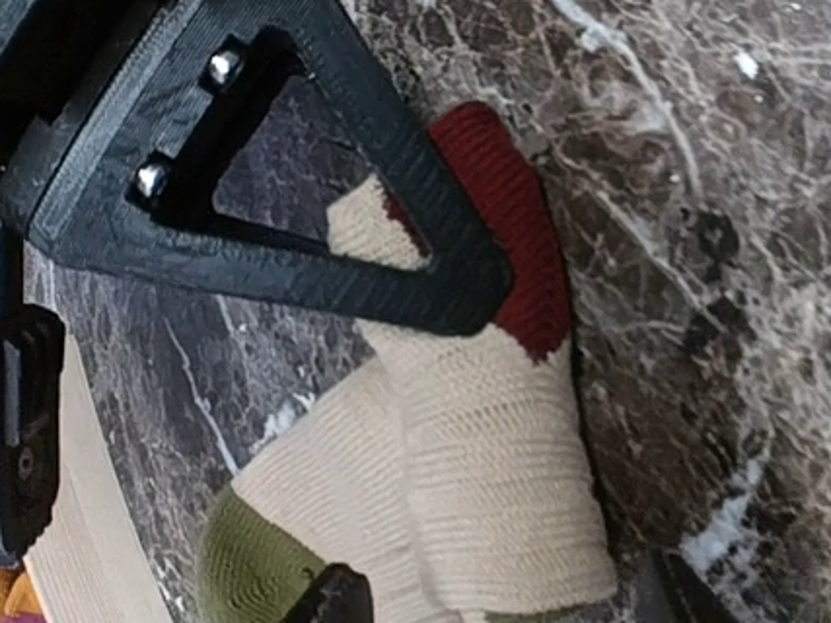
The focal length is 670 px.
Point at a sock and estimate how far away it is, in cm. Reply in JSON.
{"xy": [503, 507], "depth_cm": 11.2}
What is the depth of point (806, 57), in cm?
10.9
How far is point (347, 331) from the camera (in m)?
0.169
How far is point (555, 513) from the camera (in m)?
0.114
